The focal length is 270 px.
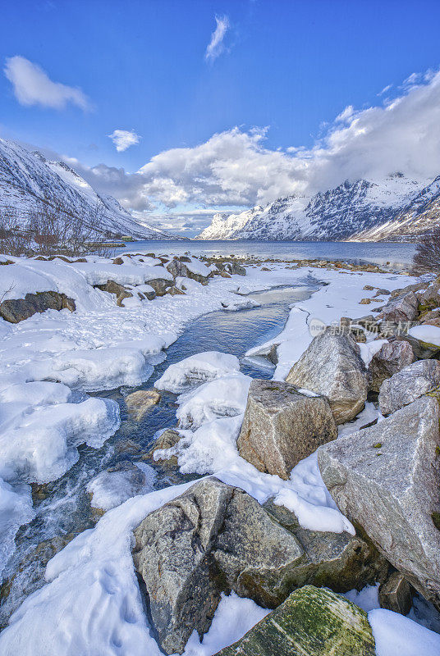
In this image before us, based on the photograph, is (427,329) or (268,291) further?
(268,291)

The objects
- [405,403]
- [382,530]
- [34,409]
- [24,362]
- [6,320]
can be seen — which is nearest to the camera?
[382,530]

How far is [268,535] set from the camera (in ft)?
9.92

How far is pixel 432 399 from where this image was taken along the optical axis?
11.1 feet

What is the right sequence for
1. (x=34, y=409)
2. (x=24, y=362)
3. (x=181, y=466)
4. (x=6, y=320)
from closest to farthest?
1. (x=181, y=466)
2. (x=34, y=409)
3. (x=24, y=362)
4. (x=6, y=320)

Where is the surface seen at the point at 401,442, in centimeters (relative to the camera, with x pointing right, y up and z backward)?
(214, -135, -321)

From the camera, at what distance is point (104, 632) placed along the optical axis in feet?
8.16

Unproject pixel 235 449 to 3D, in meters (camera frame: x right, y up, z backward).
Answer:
(0.29, -2.29, -5.12)

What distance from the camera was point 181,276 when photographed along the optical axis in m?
23.5

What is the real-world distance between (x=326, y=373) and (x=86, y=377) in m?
7.14

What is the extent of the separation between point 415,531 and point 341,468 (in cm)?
87

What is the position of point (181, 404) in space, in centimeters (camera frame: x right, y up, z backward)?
(-103, -206, -732)

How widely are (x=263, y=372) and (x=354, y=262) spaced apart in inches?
2069

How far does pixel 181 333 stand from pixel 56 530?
9.93 metres

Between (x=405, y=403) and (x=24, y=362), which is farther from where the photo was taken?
(x=24, y=362)

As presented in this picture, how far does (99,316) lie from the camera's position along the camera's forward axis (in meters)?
14.6

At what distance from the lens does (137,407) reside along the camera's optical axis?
734 cm

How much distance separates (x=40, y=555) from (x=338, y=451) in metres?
4.30

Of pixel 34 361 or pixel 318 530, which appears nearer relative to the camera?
pixel 318 530

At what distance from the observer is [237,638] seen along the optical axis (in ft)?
8.54

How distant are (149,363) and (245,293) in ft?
48.5

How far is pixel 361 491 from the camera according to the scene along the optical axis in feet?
10.0

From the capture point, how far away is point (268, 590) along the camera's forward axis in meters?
2.79
